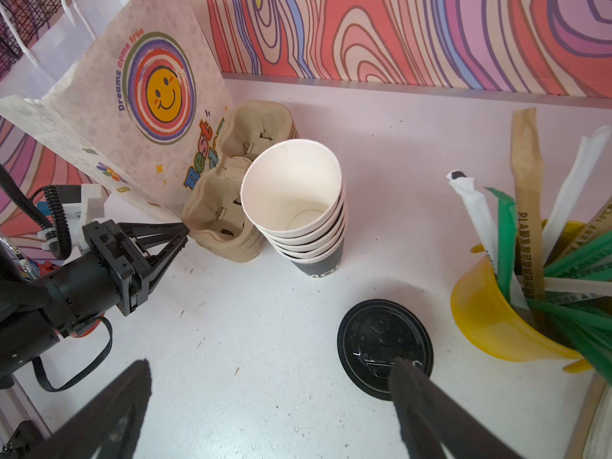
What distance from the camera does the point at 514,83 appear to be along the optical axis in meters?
0.446

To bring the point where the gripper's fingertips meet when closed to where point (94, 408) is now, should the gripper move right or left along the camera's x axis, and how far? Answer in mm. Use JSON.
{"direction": "left", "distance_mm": 44}

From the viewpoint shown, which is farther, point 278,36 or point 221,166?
point 278,36

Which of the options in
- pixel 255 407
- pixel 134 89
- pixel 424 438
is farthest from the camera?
pixel 255 407

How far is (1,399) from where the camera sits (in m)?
0.371

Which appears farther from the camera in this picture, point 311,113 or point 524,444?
point 311,113

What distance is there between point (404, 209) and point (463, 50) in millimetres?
255

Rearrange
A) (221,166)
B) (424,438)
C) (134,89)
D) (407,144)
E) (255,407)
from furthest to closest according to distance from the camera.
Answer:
1. (407,144)
2. (221,166)
3. (255,407)
4. (134,89)
5. (424,438)

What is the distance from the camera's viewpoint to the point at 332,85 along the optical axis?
21.08 inches

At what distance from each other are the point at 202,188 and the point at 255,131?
0.418ft

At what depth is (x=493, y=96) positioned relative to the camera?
453 millimetres

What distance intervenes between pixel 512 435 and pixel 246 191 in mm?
334

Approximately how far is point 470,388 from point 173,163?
43.2 cm

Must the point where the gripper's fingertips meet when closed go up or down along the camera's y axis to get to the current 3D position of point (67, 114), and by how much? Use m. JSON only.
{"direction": "up", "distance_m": 0.152}

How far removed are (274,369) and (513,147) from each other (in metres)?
0.314

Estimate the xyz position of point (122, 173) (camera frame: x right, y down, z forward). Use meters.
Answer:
(-0.222, -0.063, 0.281)

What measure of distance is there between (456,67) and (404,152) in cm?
16.3

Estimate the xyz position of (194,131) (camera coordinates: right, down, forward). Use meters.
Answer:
(-0.167, -0.137, 0.362)

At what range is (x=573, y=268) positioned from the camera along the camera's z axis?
0.237 meters

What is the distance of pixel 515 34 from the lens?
15.70 inches

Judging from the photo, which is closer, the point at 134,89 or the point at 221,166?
the point at 134,89

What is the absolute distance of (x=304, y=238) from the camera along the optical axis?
240 millimetres

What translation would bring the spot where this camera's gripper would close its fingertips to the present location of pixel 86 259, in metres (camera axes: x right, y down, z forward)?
(-0.194, -0.024, 0.120)

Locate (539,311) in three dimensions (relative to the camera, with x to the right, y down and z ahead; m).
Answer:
(0.180, 0.060, 0.231)

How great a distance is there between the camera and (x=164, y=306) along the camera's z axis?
39.3cm

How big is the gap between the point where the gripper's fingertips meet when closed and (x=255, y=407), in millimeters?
277

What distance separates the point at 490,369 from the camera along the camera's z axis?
0.301 meters
